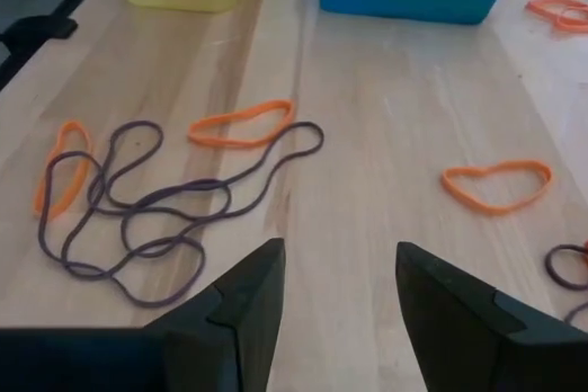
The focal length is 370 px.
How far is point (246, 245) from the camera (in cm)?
20.2
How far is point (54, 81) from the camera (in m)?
0.286
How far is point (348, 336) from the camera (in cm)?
17.3
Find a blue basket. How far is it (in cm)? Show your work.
Pixel: (459, 5)
Edge pixels: (321, 5), (492, 5)
Apparent size = 492 − 321 = 171 px
True size ≈ 16.3 cm
Depth = focal length × true size ÷ apparent size = 370 × 16.3 ÷ 171 = 35.3 cm
